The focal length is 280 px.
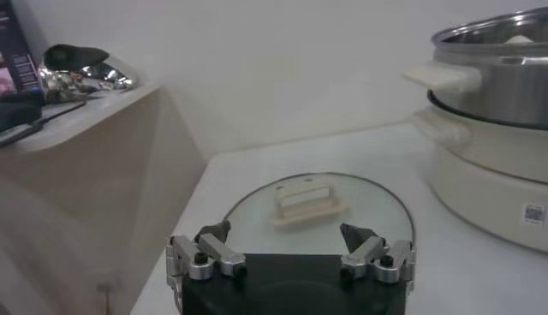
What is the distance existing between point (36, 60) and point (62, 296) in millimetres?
839

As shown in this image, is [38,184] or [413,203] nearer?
[413,203]

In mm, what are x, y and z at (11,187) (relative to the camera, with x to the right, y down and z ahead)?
(-761, 82, 804)

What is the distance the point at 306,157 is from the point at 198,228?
0.27m

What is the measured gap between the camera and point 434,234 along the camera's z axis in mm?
357

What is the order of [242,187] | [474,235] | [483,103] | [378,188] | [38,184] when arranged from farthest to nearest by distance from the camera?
[38,184] → [242,187] → [378,188] → [474,235] → [483,103]

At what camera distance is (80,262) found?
3.042ft

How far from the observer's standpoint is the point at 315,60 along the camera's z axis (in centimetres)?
61.7

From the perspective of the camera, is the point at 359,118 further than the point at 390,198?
Yes

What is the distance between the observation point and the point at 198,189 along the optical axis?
0.57 m

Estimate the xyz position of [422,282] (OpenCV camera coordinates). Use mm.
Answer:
(160, 135, 304)

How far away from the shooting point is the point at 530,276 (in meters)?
0.29

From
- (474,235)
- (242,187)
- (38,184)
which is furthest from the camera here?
(38,184)

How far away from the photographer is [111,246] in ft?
2.92

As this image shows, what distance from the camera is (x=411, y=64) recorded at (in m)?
0.61

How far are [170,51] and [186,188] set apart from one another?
0.36 metres

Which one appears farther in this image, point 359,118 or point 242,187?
point 359,118

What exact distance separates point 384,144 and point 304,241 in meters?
0.31

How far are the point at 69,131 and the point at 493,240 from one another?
0.57m

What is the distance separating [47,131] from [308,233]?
0.39m

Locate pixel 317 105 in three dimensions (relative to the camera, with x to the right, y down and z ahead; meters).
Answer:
(0.098, -0.124, 0.660)

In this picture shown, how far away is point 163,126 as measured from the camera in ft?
2.30

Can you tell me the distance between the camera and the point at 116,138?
722 millimetres
